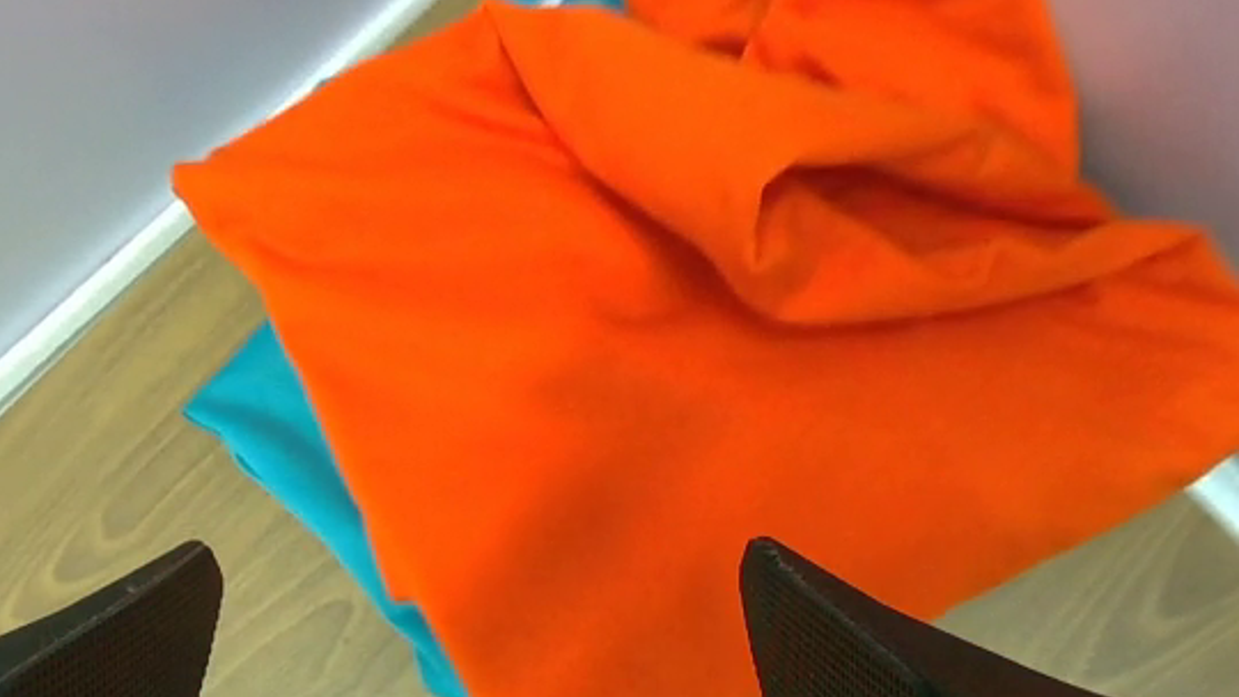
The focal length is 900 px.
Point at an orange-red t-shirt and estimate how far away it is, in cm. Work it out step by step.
Location: (689, 349)
Endpoints: (317, 534), (1074, 102)
Apparent span = sqrt((1074 - 317)^2 + (534 - 102)^2) = 872 px
True span ≈ 23.9 cm
Distance = focal length * true span / apparent span = 900 * 23.9 / 872 = 24.7 cm
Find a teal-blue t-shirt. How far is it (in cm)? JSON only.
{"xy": [310, 487], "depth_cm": 26.8}
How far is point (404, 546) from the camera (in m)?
0.240
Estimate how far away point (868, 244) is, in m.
0.216
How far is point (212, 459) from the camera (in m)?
0.303
